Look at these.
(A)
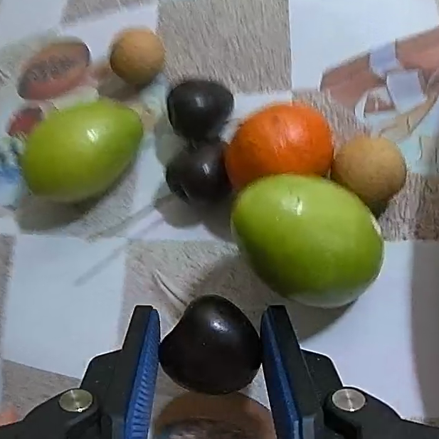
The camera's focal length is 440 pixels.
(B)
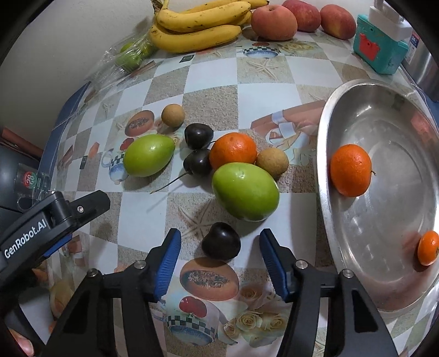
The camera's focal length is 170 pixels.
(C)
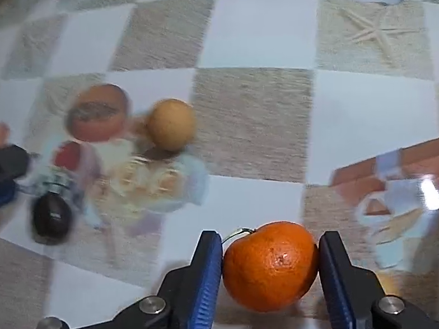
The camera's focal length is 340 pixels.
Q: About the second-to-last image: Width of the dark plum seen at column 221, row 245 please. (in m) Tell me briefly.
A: Approximately 0.027 m.
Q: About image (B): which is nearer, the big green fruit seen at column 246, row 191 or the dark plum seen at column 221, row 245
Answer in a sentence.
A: The big green fruit is closer to the camera.
